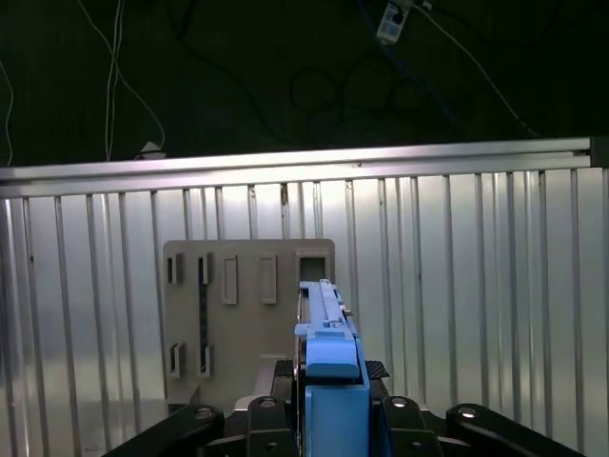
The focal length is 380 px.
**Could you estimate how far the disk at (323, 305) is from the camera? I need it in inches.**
7.7 inches

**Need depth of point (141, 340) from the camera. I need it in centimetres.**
47.0 centimetres

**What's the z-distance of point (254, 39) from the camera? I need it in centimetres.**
128.0 centimetres

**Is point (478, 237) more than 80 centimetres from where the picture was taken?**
No

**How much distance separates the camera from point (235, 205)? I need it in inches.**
18.3 inches

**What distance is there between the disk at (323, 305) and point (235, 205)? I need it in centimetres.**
29.5 centimetres

